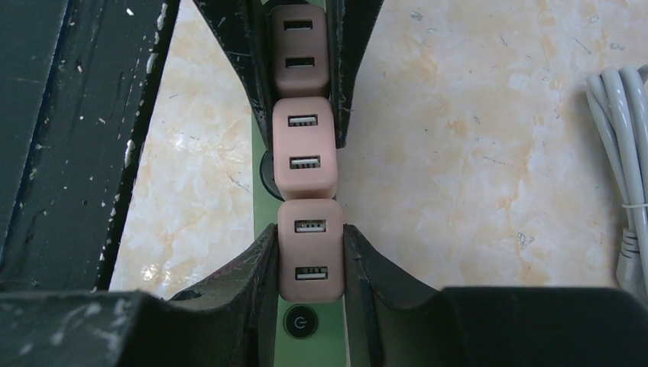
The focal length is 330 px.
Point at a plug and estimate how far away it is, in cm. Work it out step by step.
Pixel: (311, 258)
Edge pixels: (310, 199), (312, 302)
Size in the image = √((312 - 310)² + (302 - 199)²) = 103 px
Real size ≈ 3.9 cm
Depth = focal length × real size / size in the image = 330 × 3.9 / 103 = 12.5 cm
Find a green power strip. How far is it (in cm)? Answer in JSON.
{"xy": [318, 351], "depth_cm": 18.8}
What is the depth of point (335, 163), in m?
0.13
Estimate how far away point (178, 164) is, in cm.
22.2
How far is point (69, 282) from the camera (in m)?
0.21
